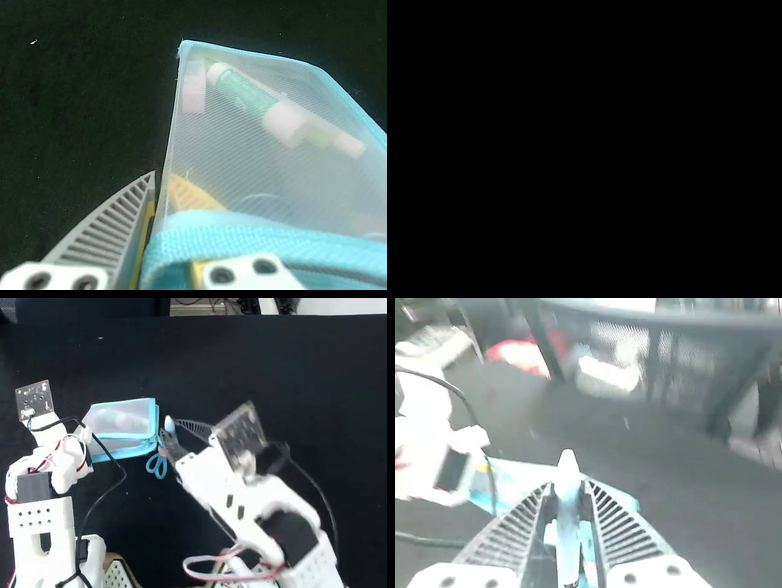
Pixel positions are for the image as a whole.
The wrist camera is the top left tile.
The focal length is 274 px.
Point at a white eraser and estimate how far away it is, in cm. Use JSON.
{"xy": [195, 91], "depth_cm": 26.6}
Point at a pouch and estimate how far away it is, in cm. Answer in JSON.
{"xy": [260, 157], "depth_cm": 24.1}
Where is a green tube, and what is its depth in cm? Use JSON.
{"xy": [242, 91], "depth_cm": 27.3}
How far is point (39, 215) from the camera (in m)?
0.25
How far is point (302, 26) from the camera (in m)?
0.33
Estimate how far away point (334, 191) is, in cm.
23.3
